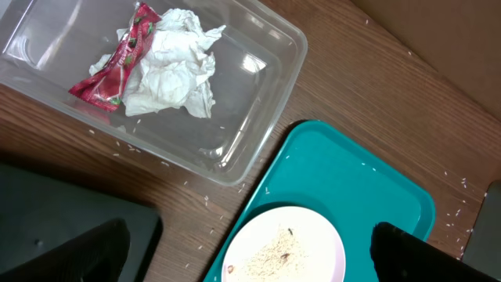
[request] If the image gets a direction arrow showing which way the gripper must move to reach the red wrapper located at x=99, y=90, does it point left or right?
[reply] left
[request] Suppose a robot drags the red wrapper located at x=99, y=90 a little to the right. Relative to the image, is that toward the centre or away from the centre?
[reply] toward the centre
